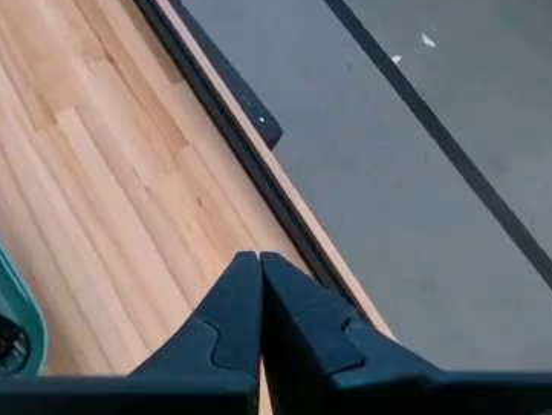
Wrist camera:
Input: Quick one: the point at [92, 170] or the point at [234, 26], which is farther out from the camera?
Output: I'd go with the point at [234, 26].
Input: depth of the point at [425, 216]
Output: Maybe 1.66 meters.
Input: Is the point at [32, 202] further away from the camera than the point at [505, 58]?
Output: no
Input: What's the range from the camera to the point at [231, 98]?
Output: The point at [231, 98] sits about 0.58 meters away.
